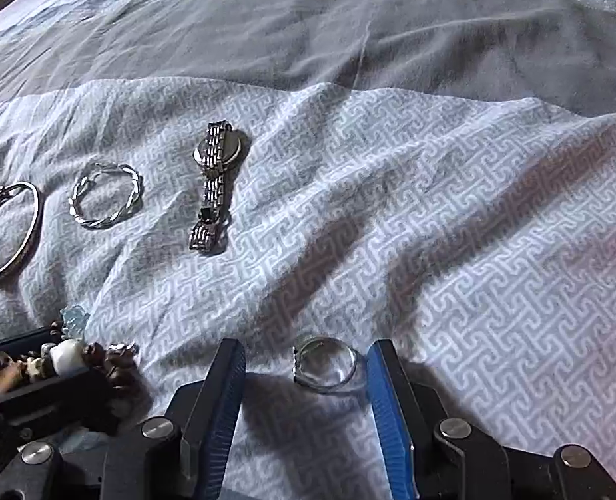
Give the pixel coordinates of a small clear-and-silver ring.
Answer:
(323, 362)

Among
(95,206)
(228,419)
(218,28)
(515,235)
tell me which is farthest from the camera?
(218,28)

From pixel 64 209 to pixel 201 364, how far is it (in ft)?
0.390

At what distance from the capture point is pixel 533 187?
134 millimetres

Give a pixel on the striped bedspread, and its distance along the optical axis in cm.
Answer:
(397, 58), 19.6 cm

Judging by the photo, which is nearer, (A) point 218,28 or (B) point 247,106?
(B) point 247,106

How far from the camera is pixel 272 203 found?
15.9 cm

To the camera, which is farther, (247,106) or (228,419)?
(247,106)

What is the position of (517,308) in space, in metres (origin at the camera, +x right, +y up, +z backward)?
(0.064, -0.018, -0.113)

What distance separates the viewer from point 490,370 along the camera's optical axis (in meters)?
0.105

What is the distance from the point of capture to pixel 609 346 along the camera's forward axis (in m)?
0.097

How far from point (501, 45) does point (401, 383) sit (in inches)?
7.62

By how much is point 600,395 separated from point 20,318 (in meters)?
0.217

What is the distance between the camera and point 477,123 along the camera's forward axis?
15.7 cm

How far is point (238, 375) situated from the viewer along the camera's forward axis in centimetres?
10.8

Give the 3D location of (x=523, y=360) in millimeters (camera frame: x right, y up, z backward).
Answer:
(62, -32, -103)

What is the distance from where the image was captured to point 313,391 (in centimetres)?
11.3

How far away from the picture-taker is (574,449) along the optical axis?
6.5 centimetres

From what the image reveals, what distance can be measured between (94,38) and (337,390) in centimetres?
35.9
